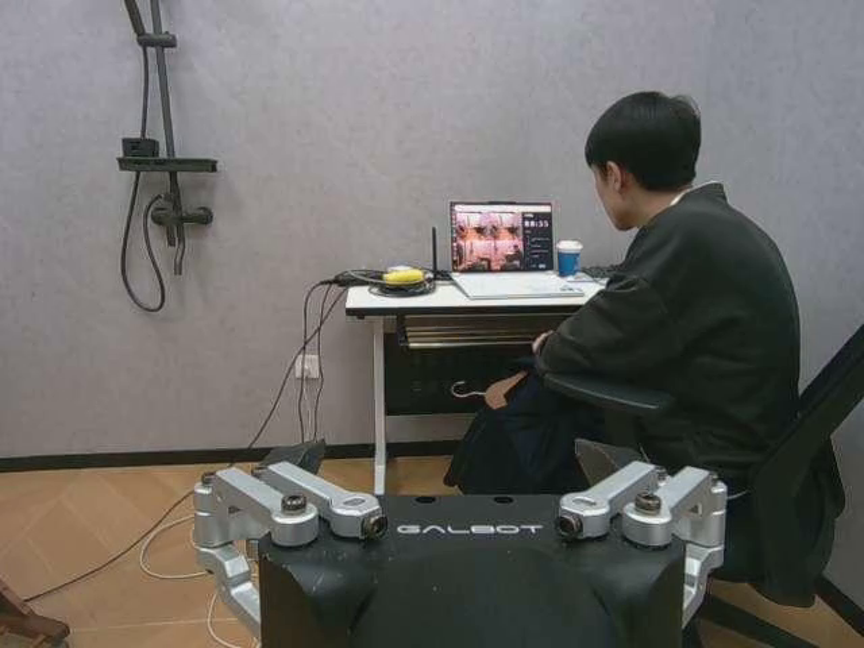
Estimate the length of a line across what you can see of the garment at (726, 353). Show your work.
Physical size ≈ 41.4 cm
Edge pixels: (619, 270), (795, 407)
Size in pixels = √((795 − 619)² + (407 − 270)²) = 223 px
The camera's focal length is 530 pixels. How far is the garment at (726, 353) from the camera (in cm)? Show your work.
Depth = focal length × physical size / size in pixels = 530 × 41.4 / 223 = 98.4 cm
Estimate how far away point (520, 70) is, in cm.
175.9
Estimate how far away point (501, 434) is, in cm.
117.0
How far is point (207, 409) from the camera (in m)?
1.965
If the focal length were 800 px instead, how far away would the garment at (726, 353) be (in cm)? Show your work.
Depth = focal length × physical size / size in pixels = 800 × 41.4 / 223 = 148.5 cm
